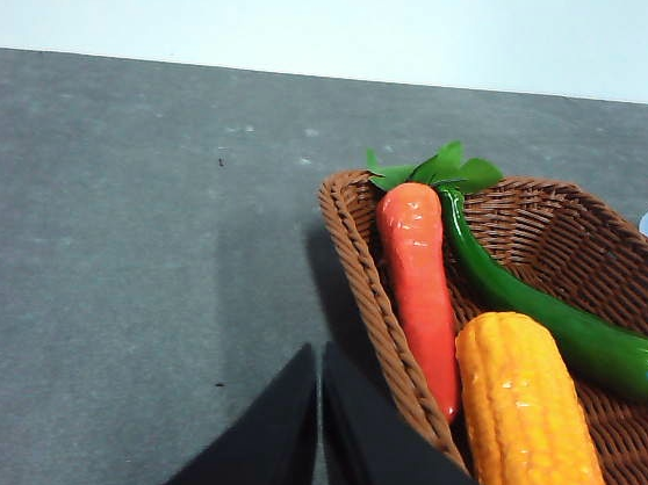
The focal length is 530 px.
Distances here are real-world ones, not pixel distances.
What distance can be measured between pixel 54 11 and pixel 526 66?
64.2cm

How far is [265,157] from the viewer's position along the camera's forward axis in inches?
19.55

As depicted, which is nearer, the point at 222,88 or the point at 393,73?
the point at 222,88

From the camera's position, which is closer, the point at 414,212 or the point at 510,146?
the point at 414,212

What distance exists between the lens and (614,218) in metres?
0.34

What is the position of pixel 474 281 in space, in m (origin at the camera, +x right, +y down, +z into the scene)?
(0.092, 0.024, 0.323)

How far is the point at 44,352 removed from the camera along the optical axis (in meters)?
0.27

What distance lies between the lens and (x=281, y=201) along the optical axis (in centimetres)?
43.2

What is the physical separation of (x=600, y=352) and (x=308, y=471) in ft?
0.72

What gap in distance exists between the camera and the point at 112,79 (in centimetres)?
61.3

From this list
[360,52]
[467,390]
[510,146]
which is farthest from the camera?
[360,52]

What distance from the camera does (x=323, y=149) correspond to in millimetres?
531

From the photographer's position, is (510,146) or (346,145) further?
(510,146)

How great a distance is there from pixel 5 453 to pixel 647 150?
2.384 feet

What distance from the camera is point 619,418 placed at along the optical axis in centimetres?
26.8

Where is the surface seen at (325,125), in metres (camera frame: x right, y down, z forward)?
(0.002, -0.131, 0.586)

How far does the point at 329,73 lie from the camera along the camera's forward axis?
73.5 cm

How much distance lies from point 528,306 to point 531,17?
0.59 meters

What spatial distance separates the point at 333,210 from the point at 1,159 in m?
0.29

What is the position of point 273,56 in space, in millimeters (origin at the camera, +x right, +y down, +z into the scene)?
(-68, -252, 707)

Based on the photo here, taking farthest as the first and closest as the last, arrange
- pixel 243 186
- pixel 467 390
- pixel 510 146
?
pixel 510 146
pixel 243 186
pixel 467 390

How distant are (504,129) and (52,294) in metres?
0.55

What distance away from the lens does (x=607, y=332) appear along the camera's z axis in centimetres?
27.5
